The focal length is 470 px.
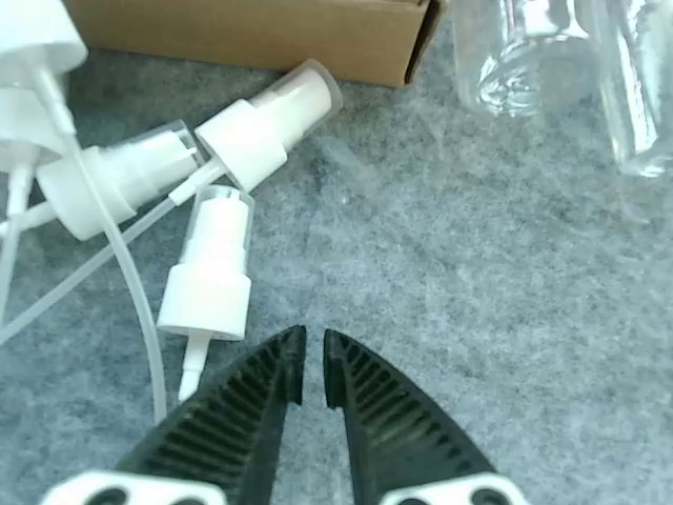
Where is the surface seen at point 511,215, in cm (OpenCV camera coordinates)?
(5.2, -1.2, 15.0)

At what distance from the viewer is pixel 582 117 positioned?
157mm

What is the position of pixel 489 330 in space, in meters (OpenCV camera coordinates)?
(0.043, 0.023, 0.143)

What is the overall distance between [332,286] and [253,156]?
44mm

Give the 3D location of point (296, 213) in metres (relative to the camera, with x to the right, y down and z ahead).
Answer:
(-0.016, -0.012, 0.146)

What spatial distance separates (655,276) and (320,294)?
0.344ft

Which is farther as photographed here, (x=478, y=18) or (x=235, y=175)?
(x=478, y=18)

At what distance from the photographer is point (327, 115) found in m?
0.145

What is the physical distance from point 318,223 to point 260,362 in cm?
5.1

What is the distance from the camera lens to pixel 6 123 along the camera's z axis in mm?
127

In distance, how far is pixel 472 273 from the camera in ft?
0.479

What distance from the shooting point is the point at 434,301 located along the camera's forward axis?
0.144 m

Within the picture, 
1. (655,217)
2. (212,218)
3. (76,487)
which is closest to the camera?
(76,487)

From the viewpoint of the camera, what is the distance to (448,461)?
8.4 centimetres

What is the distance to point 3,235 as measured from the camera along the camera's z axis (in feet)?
0.438

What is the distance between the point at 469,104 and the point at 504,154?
0.020 metres

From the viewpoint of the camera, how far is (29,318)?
0.137 metres

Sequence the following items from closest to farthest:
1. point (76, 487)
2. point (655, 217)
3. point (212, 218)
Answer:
point (76, 487), point (212, 218), point (655, 217)

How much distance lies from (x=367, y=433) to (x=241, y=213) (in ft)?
0.239

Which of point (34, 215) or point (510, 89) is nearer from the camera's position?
point (34, 215)

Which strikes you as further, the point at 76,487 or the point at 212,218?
the point at 212,218

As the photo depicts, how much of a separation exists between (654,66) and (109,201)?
180 mm

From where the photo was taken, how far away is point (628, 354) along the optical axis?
0.472ft
